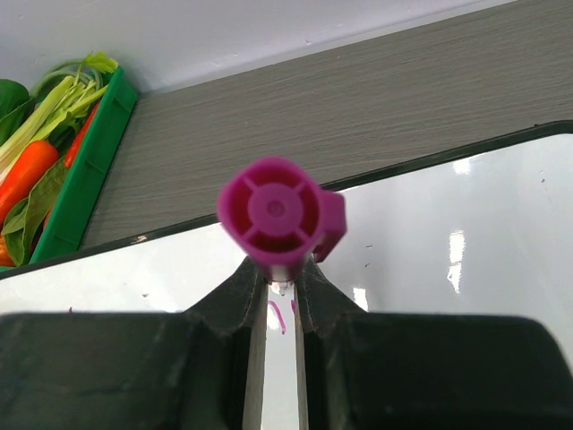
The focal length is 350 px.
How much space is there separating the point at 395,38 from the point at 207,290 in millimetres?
422

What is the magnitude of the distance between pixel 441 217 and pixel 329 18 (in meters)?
0.440

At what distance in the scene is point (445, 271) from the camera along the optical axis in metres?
0.170

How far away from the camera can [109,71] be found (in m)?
0.585

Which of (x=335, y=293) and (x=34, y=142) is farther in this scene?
(x=34, y=142)

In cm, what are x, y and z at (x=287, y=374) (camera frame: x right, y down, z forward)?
(0.0, 9.4, 20.4)

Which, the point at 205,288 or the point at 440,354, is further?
the point at 205,288

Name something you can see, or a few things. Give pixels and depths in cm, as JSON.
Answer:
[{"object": "magenta marker", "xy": [273, 210], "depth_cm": 6.0}, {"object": "green vegetable tray", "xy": [89, 179], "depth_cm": 53.4}]

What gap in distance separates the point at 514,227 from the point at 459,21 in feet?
1.280

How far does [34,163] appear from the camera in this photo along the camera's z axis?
50.8 centimetres

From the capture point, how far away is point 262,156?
464 millimetres

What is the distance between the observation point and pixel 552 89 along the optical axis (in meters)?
0.356

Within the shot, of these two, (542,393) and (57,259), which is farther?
(57,259)

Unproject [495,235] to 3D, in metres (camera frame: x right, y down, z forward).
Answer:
(0.096, 0.009, 0.161)

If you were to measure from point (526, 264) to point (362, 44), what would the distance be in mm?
414

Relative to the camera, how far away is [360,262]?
182mm

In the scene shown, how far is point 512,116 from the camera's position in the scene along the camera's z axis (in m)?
0.359

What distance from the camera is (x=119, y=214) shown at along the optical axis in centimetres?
52.2
